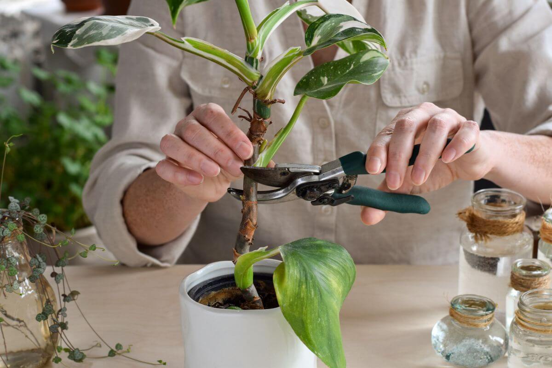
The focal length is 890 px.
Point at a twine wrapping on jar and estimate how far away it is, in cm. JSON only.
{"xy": [491, 225], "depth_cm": 78.6}
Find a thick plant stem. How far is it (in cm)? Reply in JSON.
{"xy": [250, 206], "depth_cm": 65.2}
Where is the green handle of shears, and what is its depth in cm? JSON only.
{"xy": [359, 160], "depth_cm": 68.2}
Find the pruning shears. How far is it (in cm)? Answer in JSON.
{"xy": [330, 185], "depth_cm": 68.2}
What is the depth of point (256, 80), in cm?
63.3
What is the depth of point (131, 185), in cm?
96.6
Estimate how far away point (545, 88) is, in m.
1.006
